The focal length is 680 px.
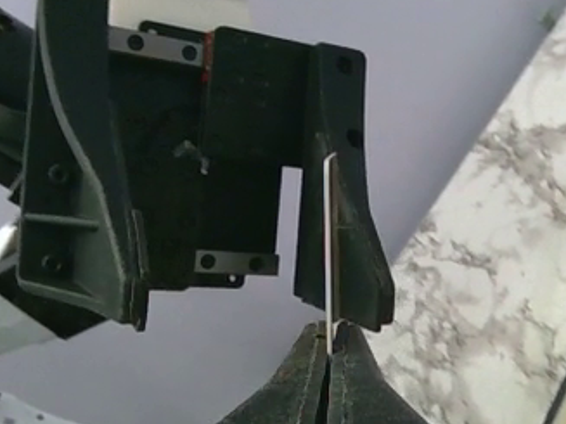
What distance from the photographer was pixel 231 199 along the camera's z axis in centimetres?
27.4

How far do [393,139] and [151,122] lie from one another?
24.29 inches

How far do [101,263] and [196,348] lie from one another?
0.693m

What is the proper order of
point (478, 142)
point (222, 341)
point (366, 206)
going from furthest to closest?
point (222, 341), point (478, 142), point (366, 206)

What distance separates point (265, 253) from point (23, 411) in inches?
13.84

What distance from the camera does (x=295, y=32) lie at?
79.3cm

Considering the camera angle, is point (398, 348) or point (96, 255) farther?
point (398, 348)

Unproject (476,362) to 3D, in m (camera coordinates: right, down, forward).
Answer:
(0.175, 0.136, 0.593)

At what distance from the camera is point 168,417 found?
34.59 inches

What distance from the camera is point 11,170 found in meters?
0.342

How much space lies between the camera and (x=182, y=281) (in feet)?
0.849

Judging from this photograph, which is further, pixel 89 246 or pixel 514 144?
pixel 514 144

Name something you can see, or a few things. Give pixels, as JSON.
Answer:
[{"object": "card", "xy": [331, 250]}]

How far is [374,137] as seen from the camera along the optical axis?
2.757ft

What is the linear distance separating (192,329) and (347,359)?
760 mm

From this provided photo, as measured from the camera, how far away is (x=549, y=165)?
65.4 cm

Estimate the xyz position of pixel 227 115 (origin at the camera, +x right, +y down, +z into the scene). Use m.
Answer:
(-0.020, -0.037, 0.265)

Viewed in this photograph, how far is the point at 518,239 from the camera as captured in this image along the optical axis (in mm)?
636
